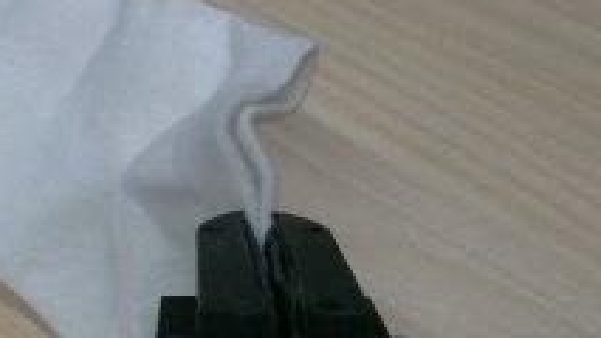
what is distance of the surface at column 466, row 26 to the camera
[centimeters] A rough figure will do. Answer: 21 centimeters
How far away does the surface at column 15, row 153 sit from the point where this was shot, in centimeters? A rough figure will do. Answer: 15 centimeters
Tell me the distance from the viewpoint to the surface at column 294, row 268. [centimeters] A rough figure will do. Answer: 9 centimeters
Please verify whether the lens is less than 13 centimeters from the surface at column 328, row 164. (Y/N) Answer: N
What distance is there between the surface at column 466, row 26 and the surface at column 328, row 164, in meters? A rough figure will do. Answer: 0.07 meters
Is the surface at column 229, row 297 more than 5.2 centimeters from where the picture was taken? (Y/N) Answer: Y
